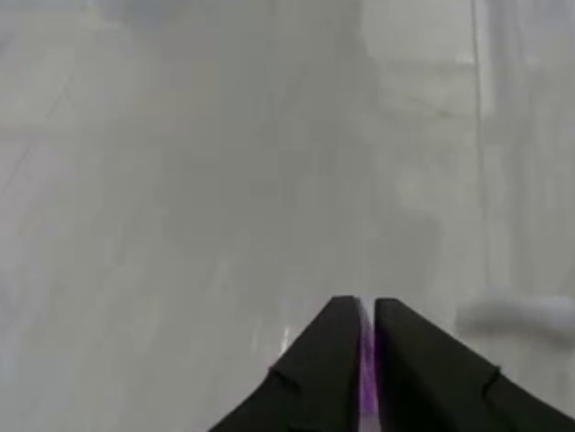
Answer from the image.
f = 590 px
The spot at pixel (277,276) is 0.0 in above the table.
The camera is 4.3 in above the table.
